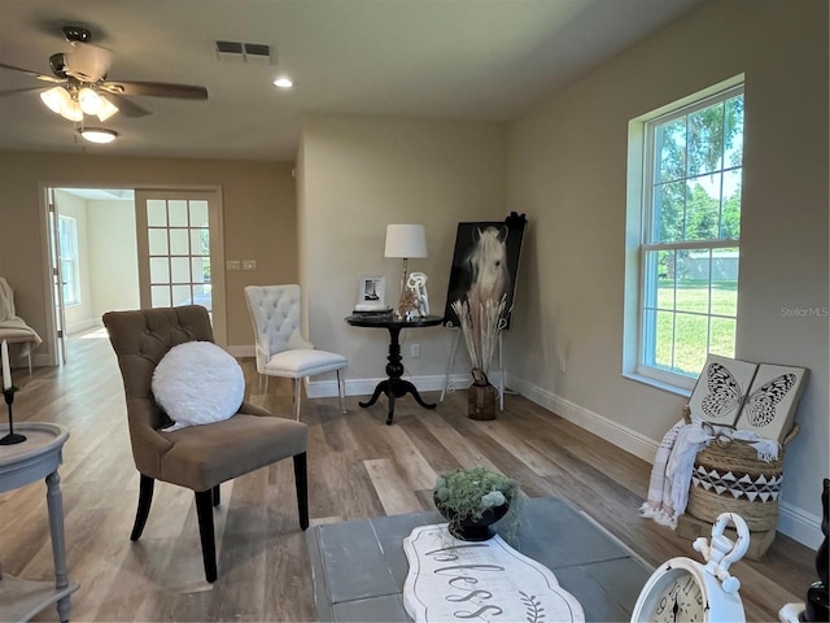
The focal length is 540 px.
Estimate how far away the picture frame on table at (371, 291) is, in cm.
461.3
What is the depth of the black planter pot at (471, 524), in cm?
145.3
